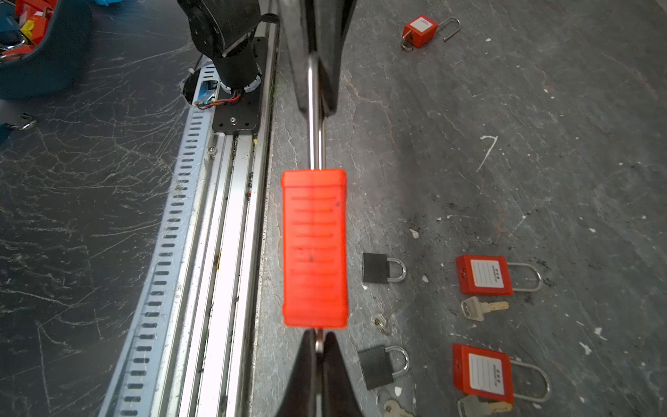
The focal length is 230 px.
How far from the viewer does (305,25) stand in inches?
3.20

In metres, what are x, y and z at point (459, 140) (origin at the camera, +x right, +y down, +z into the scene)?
(0.206, -0.093, 0.344)

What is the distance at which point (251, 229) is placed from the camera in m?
0.308

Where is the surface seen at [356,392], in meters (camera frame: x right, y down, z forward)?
(0.039, 0.177, 0.240)

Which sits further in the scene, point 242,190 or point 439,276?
point 242,190

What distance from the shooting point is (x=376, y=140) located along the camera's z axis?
1.149ft

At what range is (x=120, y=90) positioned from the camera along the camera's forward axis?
1.329 ft

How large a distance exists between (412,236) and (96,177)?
0.452m

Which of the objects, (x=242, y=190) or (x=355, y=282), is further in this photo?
(x=242, y=190)

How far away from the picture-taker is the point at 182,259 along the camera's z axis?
295mm

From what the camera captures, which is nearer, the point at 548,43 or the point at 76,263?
the point at 76,263

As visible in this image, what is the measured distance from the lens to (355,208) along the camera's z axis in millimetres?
312

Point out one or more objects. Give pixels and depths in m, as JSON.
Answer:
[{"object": "key", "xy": [319, 342], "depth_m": 0.082}]

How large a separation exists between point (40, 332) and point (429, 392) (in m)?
0.437

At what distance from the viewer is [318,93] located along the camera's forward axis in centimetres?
8.5

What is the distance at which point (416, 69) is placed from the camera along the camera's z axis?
0.400 metres

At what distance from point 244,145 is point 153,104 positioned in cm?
18.1

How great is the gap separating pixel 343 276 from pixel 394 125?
0.335 metres
